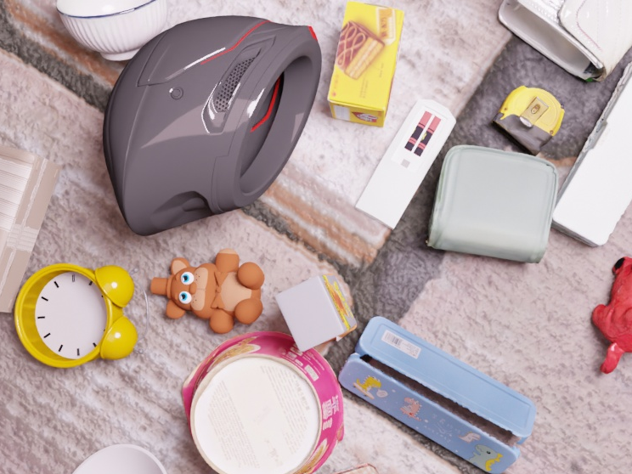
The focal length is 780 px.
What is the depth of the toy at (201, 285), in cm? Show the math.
Opposite edges: (150, 283), (263, 283)
True size ≈ 12.3 cm
Size in pixels = 263 − 150 = 113 px
Depth = focal length × true size ÷ size in pixels = 780 × 12.3 ÷ 113 = 84.9 cm
